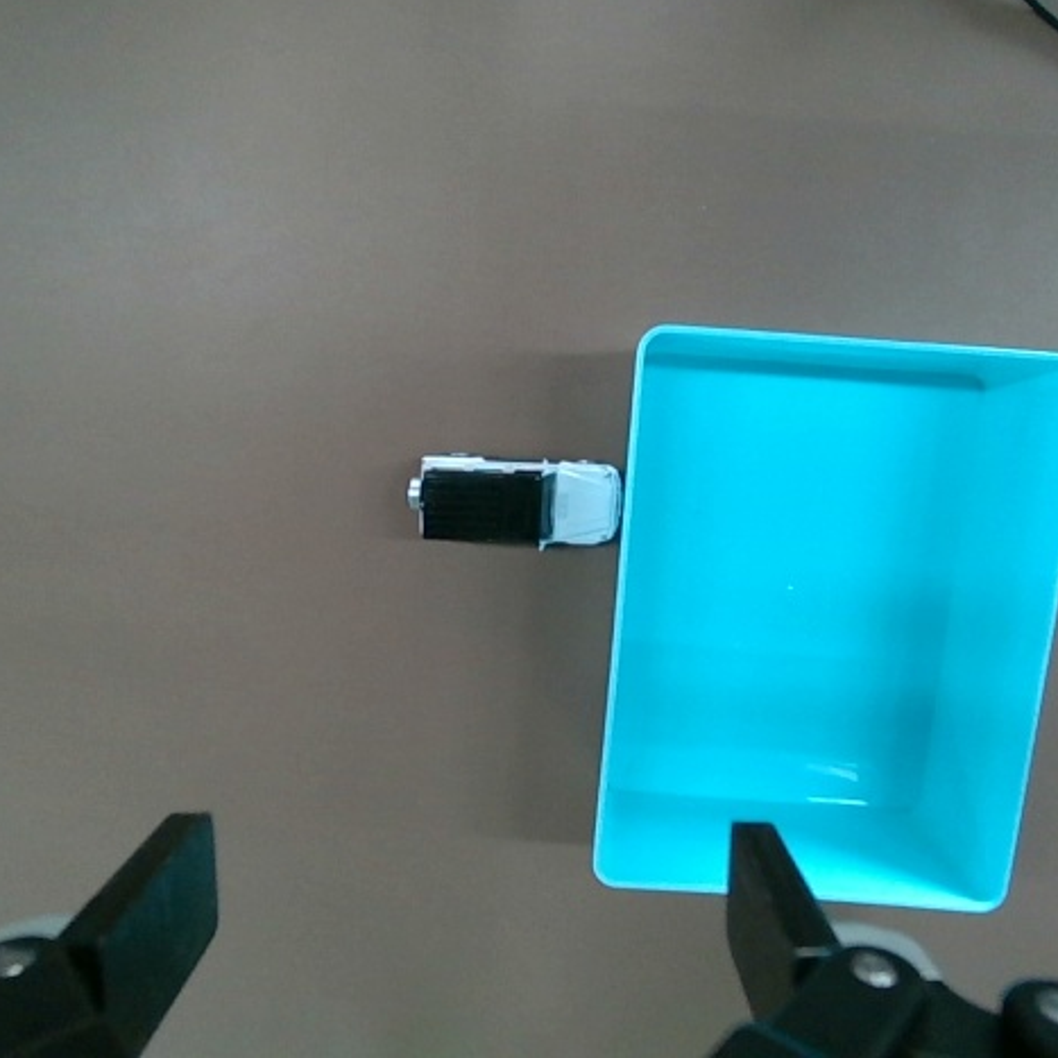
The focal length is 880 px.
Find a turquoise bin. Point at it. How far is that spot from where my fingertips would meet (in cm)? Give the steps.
Where the fingertips would meet: at (480, 837), depth ≈ 16.4 cm
Turquoise bin: at (852, 508), depth ≈ 56.7 cm
Forward = object depth - fingertip depth = 56.7 - 16.4 = 40.3 cm
Right of the fingertips ≈ 21.5 cm
Down from the fingertips ≈ -6.6 cm
Total distance = √(forward² + right² + down²) = √(40.3² + 21.5² + (-6.6)²) = 46.2 cm
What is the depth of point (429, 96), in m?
0.529
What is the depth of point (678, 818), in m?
0.583
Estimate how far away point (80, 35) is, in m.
0.527
